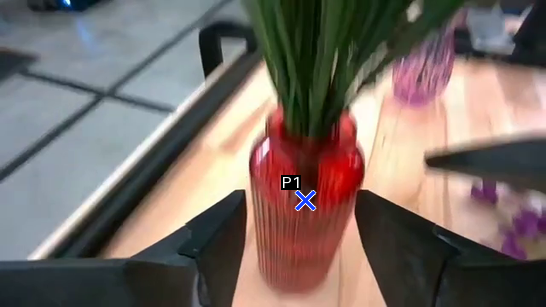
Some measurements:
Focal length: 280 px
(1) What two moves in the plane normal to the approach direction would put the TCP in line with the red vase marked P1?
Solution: 1 millimetre right, 3 millimetres up
